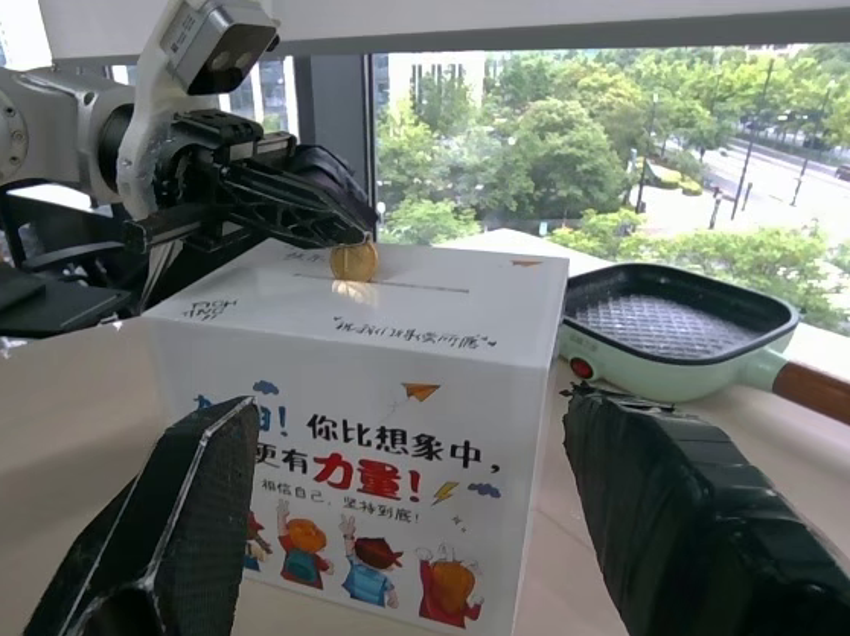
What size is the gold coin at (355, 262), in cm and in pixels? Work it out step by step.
True size ≈ 2.3 cm
Opposite edges: (332, 272), (378, 253)
Apparent size = √((378 − 332)² + (272 − 253)²) = 50 px
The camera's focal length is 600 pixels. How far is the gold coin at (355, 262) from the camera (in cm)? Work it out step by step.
Distance from the camera = focal length × true size ÷ apparent size = 600 × 2.3 ÷ 50 = 27.6 cm
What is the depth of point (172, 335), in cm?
24.9
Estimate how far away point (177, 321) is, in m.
0.246
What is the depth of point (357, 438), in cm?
23.5
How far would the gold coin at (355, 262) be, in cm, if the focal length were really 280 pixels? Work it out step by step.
Distance from the camera = focal length × true size ÷ apparent size = 280 × 2.3 ÷ 50 = 12.9 cm
